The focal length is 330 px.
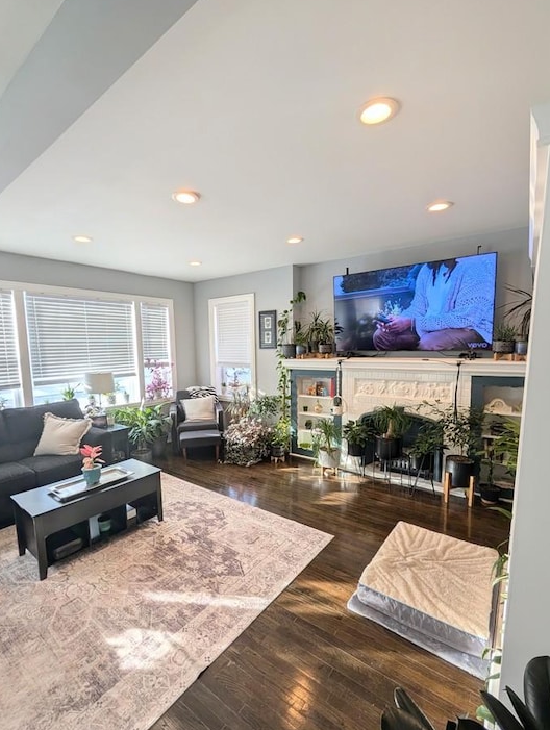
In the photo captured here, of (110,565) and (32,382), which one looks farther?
(32,382)

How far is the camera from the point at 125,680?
1430 mm

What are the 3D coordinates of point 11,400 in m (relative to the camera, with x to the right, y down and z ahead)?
(-2.94, 0.40, 3.49)

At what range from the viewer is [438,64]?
4.32ft

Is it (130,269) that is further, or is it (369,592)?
(130,269)

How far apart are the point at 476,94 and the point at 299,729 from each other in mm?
2682

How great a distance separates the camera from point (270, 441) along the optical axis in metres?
4.42

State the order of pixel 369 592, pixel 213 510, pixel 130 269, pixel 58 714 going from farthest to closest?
1. pixel 130 269
2. pixel 213 510
3. pixel 369 592
4. pixel 58 714

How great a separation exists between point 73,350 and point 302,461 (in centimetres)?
323

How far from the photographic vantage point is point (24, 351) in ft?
11.6

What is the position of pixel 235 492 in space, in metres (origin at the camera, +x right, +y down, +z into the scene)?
(-0.42, 1.33, 3.40)

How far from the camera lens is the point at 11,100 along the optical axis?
1.38 meters

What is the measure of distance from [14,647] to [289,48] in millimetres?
2912

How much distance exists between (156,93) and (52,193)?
125 centimetres

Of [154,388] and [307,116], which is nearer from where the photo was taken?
[307,116]

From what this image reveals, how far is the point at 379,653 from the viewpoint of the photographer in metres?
1.65

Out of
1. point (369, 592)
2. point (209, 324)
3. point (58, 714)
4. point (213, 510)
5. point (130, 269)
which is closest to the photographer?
point (58, 714)

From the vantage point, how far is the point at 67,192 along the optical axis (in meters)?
2.12

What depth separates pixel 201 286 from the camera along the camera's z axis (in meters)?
5.32

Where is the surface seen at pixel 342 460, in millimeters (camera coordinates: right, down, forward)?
(785, 1164, 4027)

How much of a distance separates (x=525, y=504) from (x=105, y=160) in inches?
89.9

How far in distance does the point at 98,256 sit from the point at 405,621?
4219 millimetres

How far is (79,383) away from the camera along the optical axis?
405 centimetres
